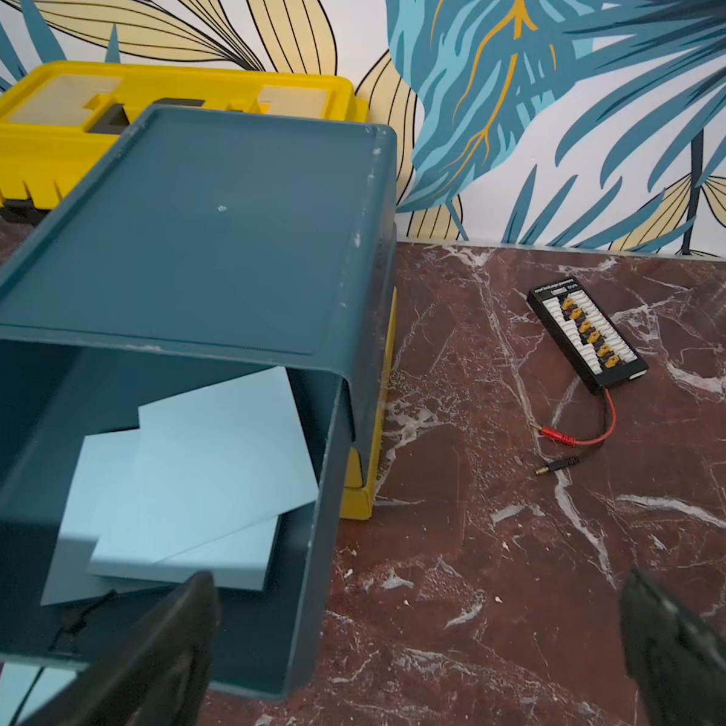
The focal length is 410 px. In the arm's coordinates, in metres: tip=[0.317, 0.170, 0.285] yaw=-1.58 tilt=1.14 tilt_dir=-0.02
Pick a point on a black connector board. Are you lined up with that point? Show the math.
Black connector board: at (588, 342)
Where the gripper would land, going straight down: (407, 673)
Offset right in the image ≈ 0.201 m
Offset up in the image ≈ 0.288 m
Image right, in the arm's axes = (cos(yaw), sin(yaw)) = (cos(-1.58), sin(-1.58)) = (-0.009, -1.000)
Image up, in the arm's axes = (-sin(yaw), cos(yaw)) = (1.000, -0.009)
Move = offset right × image right + offset up × image up = 0.201 × (-0.009, -1.000) + 0.288 × (1.000, -0.009) = (0.286, -0.204) m
Goal = tip + move = (0.317, 0.170) + (0.286, -0.204) = (0.603, -0.034) m
Length of the move = √(0.286² + (-0.204)²) = 0.351 m
Lined up (within 0.02 m)? 0.351 ≥ 0.02, so no
